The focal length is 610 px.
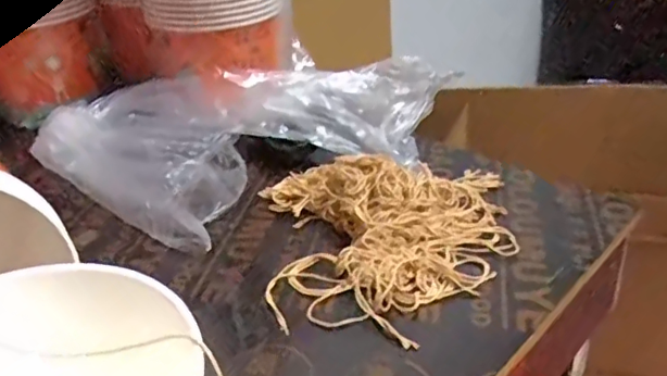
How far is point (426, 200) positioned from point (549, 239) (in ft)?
0.360

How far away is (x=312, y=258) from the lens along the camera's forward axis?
52.1cm

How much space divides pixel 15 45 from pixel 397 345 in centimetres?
63.3

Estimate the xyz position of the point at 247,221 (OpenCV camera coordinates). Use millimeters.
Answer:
(-83, 32, 581)

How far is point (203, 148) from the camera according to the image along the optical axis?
26.56 inches

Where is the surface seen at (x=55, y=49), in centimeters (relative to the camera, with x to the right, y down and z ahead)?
(-35.3, -17.6, 77.3)

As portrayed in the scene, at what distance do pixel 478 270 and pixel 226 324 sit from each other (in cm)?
20.7

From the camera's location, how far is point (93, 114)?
740 millimetres

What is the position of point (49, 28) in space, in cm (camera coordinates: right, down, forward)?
(-35.7, -20.0, 76.4)

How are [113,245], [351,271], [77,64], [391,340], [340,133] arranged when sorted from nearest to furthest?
1. [391,340]
2. [351,271]
3. [113,245]
4. [340,133]
5. [77,64]

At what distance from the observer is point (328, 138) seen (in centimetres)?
66.3

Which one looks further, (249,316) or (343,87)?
(343,87)

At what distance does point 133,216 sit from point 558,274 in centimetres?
38.7

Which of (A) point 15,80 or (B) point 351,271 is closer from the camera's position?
(B) point 351,271

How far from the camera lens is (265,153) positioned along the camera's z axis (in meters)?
0.710

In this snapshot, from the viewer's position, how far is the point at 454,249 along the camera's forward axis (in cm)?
52.1

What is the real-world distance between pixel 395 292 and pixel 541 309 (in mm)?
109

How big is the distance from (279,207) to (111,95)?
313 mm

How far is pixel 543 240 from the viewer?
1.706 ft

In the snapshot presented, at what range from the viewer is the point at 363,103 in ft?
2.295

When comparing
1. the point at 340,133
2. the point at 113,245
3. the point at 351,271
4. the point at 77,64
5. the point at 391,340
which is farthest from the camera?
the point at 77,64

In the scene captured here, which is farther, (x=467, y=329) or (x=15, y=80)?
(x=15, y=80)

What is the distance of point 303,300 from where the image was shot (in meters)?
0.484
